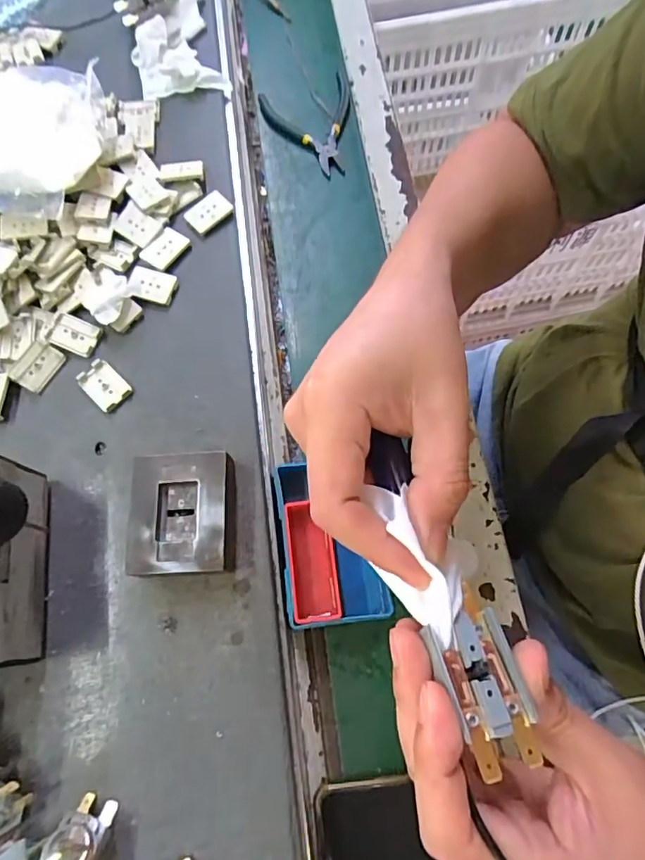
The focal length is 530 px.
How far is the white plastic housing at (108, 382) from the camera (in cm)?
41.1
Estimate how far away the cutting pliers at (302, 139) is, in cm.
52.8
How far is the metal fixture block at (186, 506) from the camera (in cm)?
36.3
